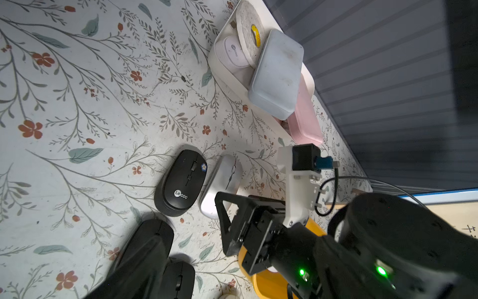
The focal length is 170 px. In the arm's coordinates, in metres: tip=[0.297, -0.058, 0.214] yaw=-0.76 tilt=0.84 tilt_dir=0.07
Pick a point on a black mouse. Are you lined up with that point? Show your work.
Black mouse: at (181, 182)
Where the gripper would land if lowered vertically: (164, 200)
Offset right in the image ≈ 0.023 m
Offset up in the image ≈ 0.023 m
Image right, in the arm's axes = (cos(yaw), sin(yaw)) = (cos(-0.76), sin(-0.76)) = (0.725, -0.689)
Image up, in the arm's axes = (-sin(yaw), cos(yaw)) = (0.689, 0.725)
Move = offset right × image right + offset up × image up = 0.023 × (0.725, -0.689) + 0.023 × (0.689, 0.725) = (0.033, 0.001) m
Target = tip + move = (0.297, -0.058) + (0.033, 0.001) = (0.330, -0.057) m
Distance to move = √(0.033² + 0.001²) = 0.033 m
Lined up (within 0.02 m)? 0.033 ≥ 0.02, so no
